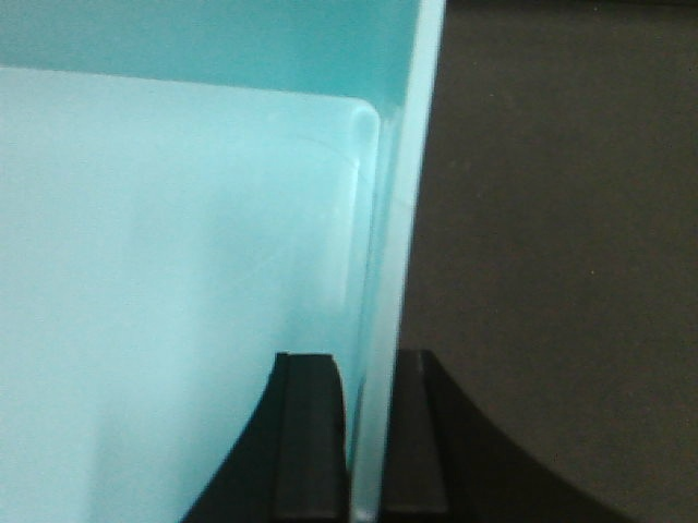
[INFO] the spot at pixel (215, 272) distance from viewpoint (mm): 202
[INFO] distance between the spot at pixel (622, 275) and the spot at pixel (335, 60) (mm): 427
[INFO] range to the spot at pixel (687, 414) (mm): 434
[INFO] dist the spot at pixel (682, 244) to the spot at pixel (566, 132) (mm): 173
